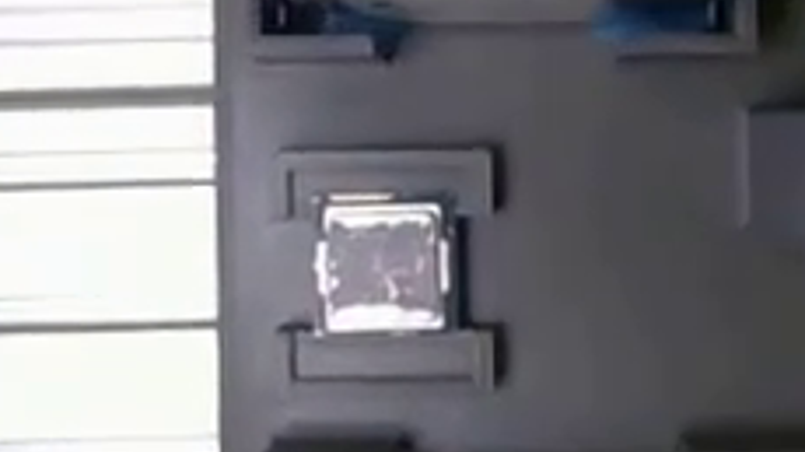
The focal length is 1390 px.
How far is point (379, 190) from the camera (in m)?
0.359
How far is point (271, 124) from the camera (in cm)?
36.7
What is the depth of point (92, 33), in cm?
37.6
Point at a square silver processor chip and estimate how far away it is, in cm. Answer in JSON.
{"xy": [383, 250], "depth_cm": 35.7}
